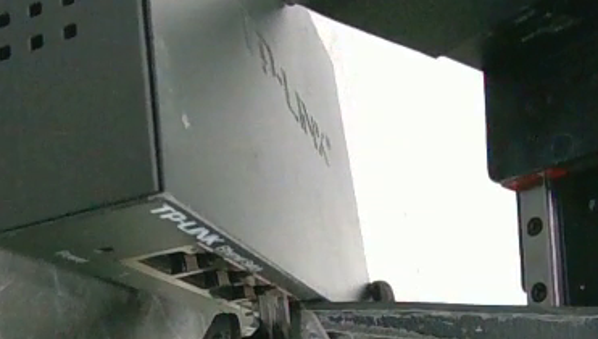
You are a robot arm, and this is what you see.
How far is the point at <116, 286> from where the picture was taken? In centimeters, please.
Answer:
approx. 13.6 cm
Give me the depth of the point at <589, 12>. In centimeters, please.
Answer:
approx. 19.9 cm
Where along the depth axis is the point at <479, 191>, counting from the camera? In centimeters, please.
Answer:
approx. 74.5 cm
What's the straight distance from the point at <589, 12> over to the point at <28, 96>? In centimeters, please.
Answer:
approx. 16.0 cm
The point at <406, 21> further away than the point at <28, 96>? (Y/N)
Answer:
Y
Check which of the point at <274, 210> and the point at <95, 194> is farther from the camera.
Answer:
the point at <274, 210>
